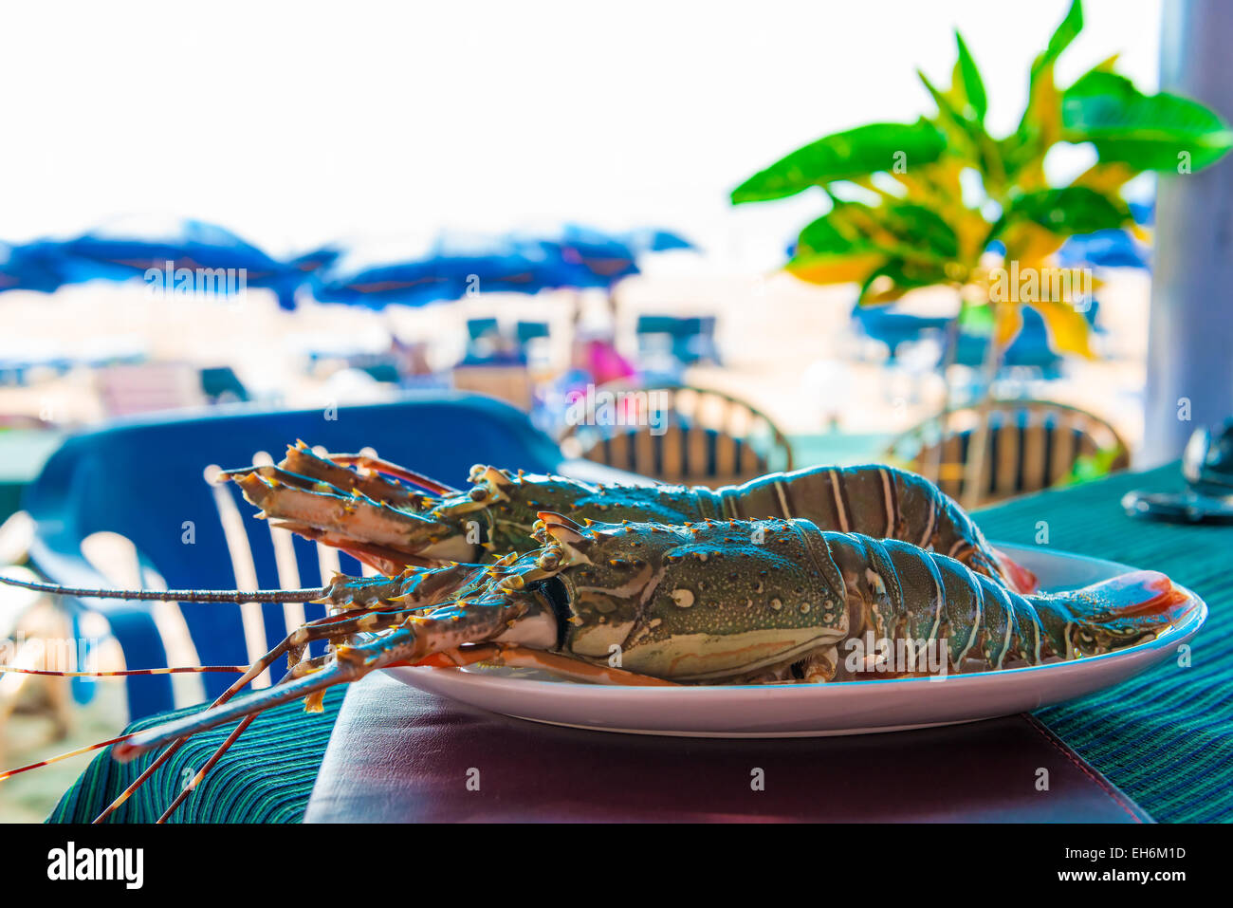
| measured depth of the oval plate @ (824,698) | 42.2 cm |
| camera-to-brown leather placemat @ (687,773) distance | 44.2 cm |
| camera-to-lobster @ (521,497) distance | 57.5 cm |
| distance camera to pixel (799,620) | 46.8 cm |
